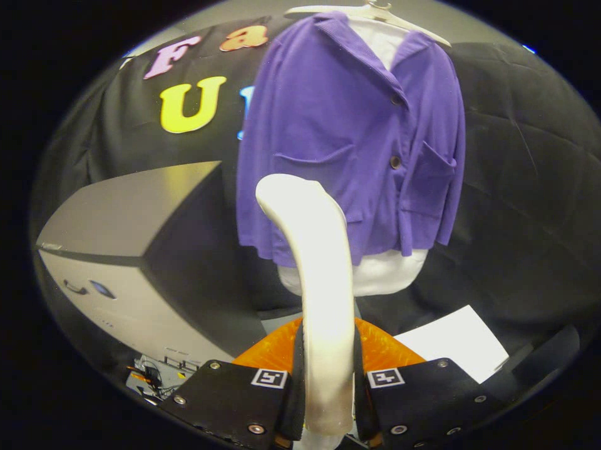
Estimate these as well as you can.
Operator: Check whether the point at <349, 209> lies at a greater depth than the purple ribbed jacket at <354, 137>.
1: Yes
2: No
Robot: 1
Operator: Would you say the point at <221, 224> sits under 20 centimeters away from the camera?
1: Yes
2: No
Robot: 2
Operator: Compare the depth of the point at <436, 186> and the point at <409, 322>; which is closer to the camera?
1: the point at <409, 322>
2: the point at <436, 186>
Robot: 2
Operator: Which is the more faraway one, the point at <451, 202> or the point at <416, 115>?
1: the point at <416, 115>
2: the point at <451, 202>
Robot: 2
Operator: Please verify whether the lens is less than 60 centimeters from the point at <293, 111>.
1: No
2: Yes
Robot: 2
